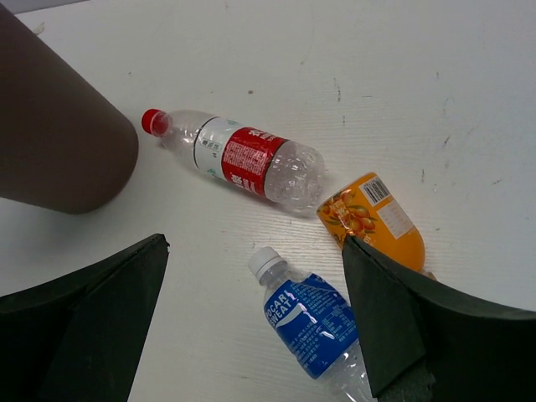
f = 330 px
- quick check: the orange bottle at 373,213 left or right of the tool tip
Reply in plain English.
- Relative to my fingers, the orange bottle at 373,213 is on my right.
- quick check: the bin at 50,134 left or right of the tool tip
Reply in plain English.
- Relative to my fingers, the bin at 50,134 is on my left.
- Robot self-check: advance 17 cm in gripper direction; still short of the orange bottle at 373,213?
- No
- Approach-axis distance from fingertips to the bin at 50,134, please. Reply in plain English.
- To be level with the bin at 50,134, the gripper must still advance 17.0 cm.
